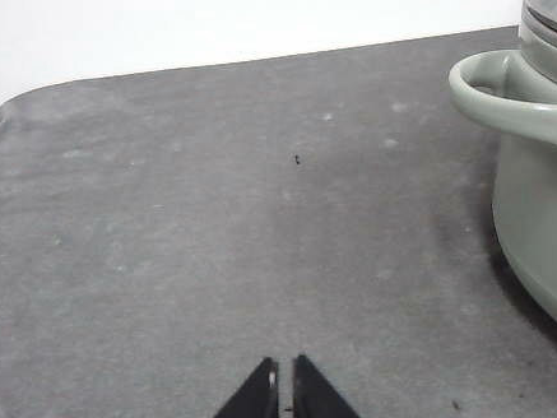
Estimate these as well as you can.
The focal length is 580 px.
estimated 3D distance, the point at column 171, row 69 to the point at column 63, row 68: 0.134 metres.
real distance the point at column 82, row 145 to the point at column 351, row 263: 0.330 metres.
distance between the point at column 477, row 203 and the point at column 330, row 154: 0.135 metres.
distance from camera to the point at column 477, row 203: 0.385 metres.
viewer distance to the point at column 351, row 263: 0.348 metres.
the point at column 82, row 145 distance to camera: 0.564 metres.
